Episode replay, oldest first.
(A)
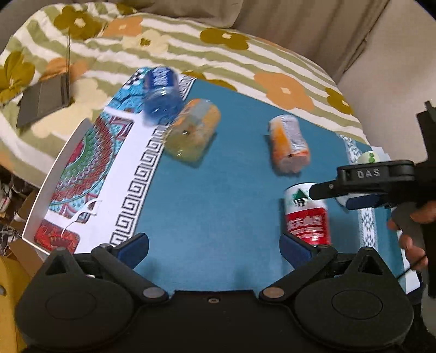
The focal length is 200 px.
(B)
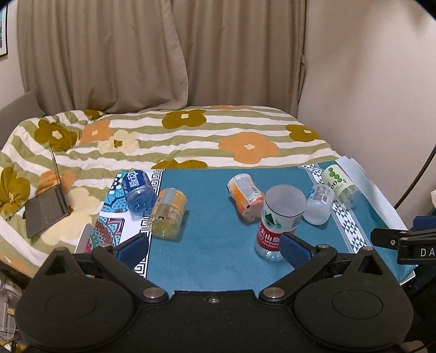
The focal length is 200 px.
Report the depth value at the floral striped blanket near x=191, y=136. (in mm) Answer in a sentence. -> I'd say 1004 mm.
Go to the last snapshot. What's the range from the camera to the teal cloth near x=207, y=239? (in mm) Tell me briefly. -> About 361 mm from the camera.
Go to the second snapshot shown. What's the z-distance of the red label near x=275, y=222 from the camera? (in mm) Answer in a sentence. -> Its depth is about 260 mm.
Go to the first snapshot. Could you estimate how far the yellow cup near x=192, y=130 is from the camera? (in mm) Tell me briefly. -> Depth: 246 mm.
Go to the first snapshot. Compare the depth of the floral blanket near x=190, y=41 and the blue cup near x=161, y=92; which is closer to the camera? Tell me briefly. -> The blue cup, it seems.
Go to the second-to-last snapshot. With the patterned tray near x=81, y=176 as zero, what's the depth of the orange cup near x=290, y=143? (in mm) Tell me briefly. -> by 50 mm
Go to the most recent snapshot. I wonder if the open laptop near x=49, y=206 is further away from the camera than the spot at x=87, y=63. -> no
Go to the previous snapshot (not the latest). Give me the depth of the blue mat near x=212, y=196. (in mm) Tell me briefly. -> 277 mm from the camera.
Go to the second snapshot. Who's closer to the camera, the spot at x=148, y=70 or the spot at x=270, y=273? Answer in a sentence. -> That's the spot at x=270, y=273.
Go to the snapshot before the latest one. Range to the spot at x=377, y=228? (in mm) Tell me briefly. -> About 335 mm from the camera.
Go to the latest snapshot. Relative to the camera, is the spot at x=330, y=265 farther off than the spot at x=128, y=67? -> no
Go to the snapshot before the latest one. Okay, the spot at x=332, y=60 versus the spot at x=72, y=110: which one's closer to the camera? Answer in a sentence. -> The spot at x=72, y=110 sits closer.
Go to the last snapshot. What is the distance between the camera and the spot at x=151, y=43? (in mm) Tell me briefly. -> About 1023 mm from the camera.
